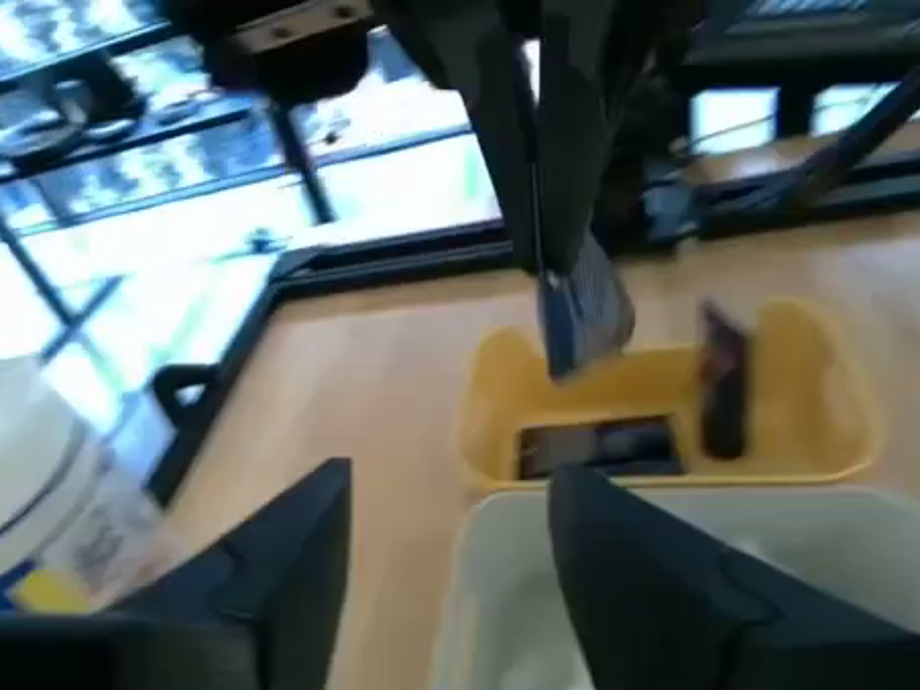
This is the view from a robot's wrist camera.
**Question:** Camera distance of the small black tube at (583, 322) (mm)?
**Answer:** It's roughly 152 millimetres from the lens.

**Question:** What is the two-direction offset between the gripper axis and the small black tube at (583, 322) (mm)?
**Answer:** The offset is 35 millimetres to the right and 14 millimetres up.

